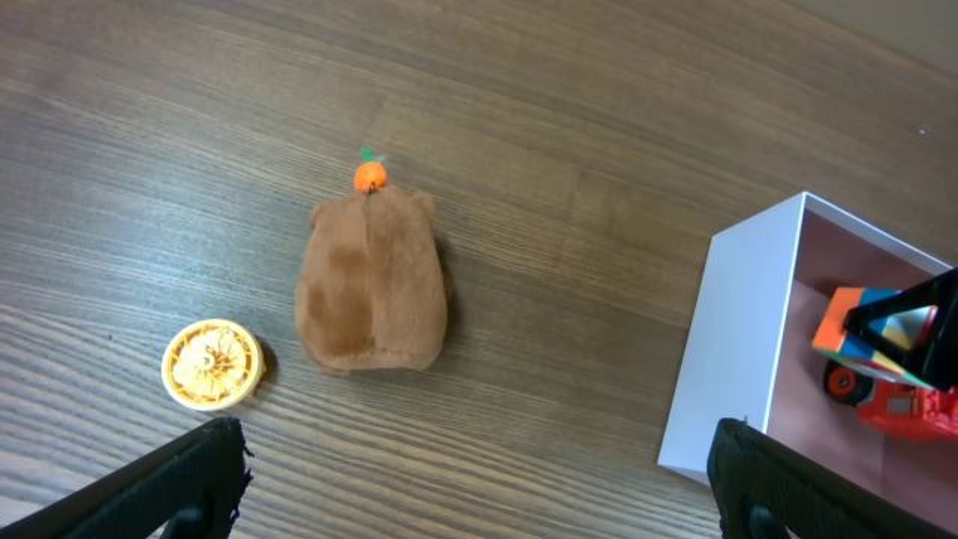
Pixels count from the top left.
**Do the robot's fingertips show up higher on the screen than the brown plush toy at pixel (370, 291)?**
No.

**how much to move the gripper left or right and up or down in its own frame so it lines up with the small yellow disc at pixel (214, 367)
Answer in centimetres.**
Left by 14.9 centimeters, down by 9.6 centimeters.

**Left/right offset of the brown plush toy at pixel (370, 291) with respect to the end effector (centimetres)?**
Left by 5.6 centimeters.

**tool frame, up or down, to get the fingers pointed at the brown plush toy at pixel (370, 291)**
Down.

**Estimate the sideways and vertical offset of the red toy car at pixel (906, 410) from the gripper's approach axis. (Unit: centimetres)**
Right by 29.3 centimeters, down by 16.0 centimeters.

